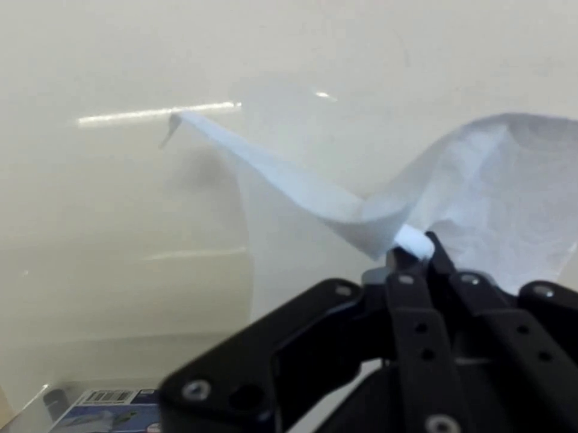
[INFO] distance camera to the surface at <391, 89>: 8.3 inches
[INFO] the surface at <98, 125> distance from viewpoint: 9.4 inches
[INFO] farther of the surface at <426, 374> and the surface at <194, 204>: the surface at <194, 204>
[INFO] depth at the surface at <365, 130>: 8.6 inches
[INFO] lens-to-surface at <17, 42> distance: 9.0 inches
